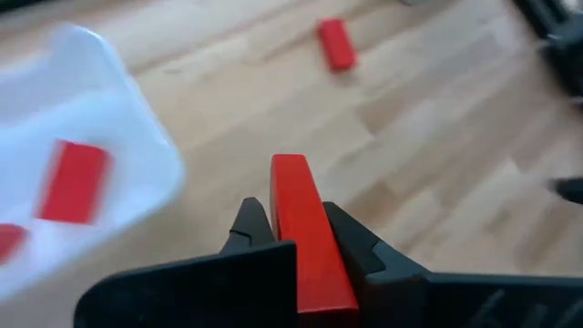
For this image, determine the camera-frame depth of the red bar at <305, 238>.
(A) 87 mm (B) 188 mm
A
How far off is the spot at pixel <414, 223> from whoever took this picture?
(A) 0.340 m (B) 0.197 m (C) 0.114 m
A
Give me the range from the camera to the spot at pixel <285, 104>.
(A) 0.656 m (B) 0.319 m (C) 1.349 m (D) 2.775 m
B
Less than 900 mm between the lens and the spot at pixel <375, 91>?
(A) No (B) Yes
B
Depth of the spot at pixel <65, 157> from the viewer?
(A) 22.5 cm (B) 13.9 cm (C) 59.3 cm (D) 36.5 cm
A
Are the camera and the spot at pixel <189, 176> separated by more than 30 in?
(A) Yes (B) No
B
